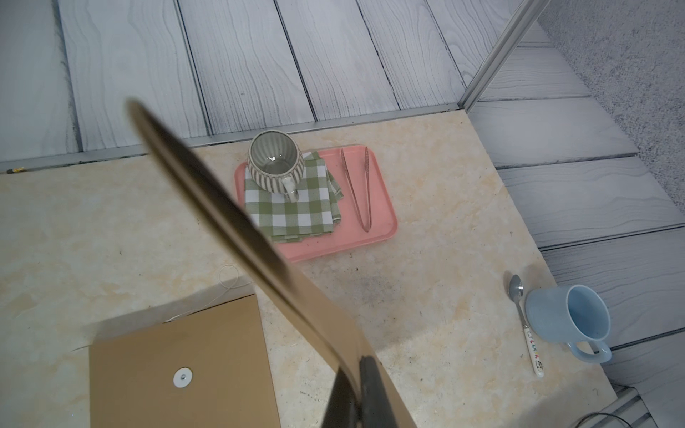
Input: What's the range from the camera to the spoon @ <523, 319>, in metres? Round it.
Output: Depth: 0.49 m.
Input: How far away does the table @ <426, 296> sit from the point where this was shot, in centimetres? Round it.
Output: 47 cm from the camera.
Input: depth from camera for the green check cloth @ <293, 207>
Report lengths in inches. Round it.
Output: 18 in.
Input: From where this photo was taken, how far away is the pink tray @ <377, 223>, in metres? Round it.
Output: It's roughly 0.50 m from the lens.
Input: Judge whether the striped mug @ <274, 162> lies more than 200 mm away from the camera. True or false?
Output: True.
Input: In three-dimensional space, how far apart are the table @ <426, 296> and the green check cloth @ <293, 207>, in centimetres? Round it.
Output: They're about 31 cm apart.
